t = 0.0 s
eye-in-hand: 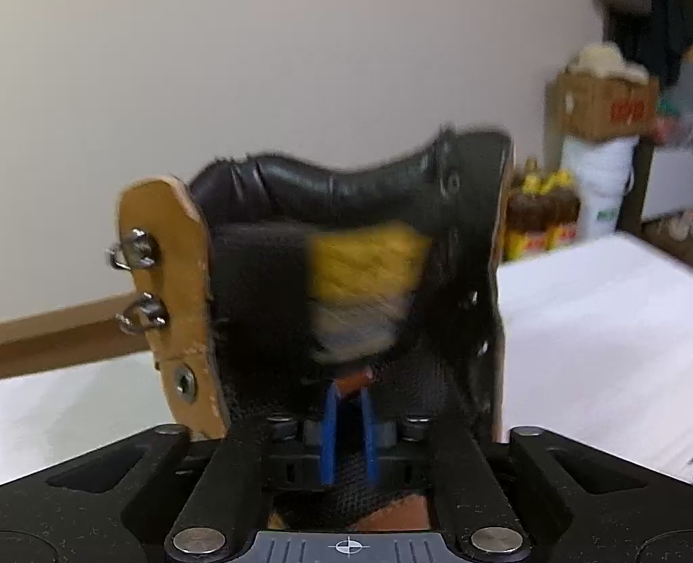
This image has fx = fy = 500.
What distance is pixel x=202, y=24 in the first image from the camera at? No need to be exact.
128cm.
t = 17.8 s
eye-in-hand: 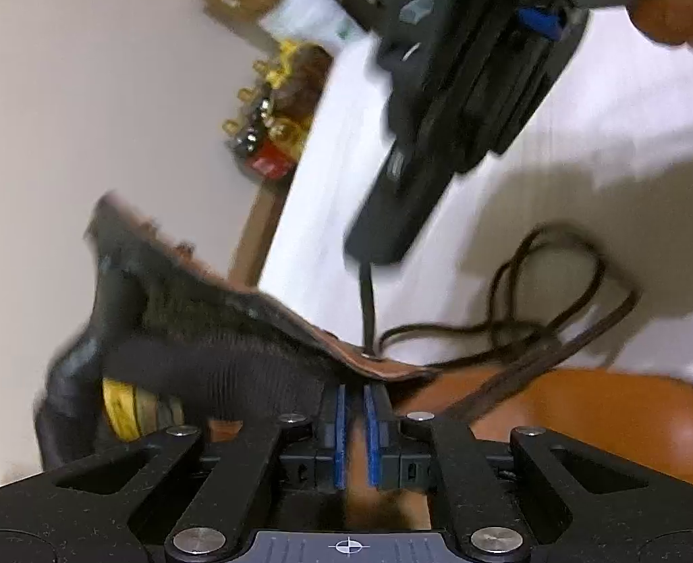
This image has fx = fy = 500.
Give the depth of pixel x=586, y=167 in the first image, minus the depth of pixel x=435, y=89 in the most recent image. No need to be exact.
169cm.
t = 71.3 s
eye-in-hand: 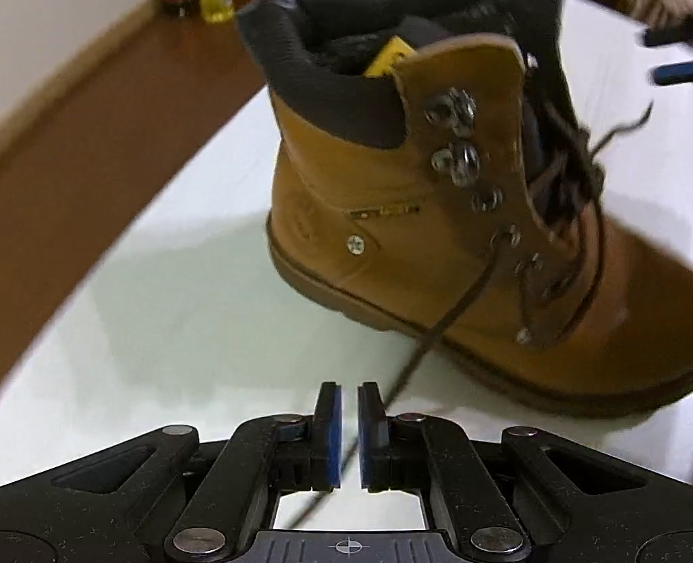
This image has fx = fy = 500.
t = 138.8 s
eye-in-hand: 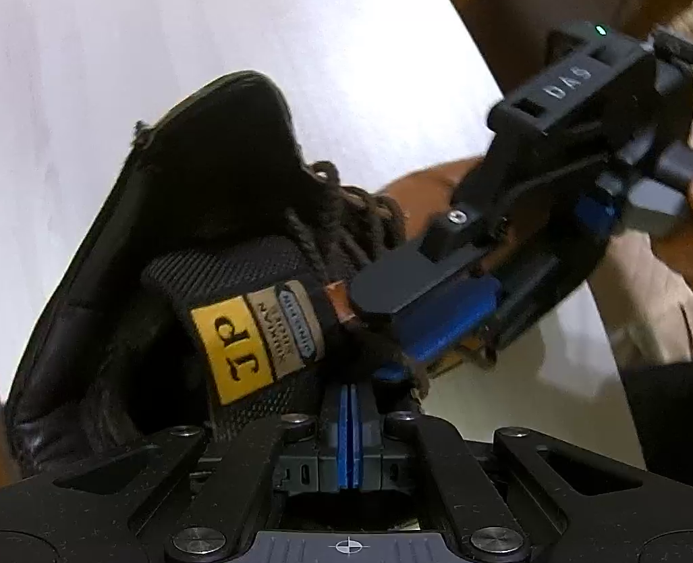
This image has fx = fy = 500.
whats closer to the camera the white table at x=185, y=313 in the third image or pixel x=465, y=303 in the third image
Pixel x=465, y=303 in the third image.
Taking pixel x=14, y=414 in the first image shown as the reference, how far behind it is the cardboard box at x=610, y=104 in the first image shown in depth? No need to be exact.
139cm.
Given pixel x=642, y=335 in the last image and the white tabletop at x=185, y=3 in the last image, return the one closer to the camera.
The white tabletop at x=185, y=3 in the last image.
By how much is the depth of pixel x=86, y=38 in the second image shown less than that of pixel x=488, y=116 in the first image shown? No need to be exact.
38cm.
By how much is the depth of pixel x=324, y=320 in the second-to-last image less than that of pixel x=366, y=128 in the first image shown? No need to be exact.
136cm.
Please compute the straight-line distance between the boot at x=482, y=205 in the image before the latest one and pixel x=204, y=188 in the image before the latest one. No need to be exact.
23cm.
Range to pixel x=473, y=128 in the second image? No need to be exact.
20cm.
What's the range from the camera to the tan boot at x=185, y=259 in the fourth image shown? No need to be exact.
15cm.
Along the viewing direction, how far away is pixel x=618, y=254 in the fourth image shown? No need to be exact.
61cm.
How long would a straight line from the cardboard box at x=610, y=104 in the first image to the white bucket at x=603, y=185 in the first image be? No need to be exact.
34cm.
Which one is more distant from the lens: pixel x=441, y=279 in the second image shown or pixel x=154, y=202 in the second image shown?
Pixel x=154, y=202 in the second image shown.
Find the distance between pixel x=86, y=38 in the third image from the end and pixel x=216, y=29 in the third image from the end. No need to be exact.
57cm.
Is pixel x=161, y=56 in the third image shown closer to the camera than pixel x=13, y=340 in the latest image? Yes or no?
No.
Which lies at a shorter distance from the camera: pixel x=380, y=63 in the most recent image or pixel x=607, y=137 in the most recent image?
Pixel x=607, y=137 in the most recent image.
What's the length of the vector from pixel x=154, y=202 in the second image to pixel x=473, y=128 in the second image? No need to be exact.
161cm.
